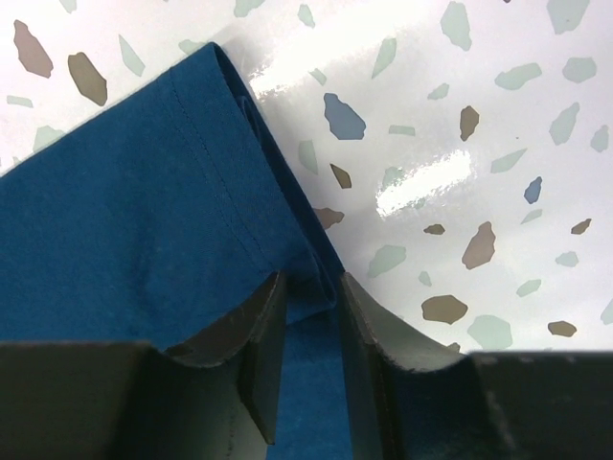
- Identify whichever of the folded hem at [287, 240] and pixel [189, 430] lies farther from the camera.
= folded hem at [287, 240]
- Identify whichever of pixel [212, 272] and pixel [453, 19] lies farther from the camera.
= pixel [212, 272]
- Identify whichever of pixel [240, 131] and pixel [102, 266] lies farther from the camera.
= pixel [102, 266]
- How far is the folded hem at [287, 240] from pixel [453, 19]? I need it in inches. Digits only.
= 4.0
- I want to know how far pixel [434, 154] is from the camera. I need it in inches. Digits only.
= 6.0
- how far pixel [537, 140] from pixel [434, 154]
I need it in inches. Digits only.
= 1.6
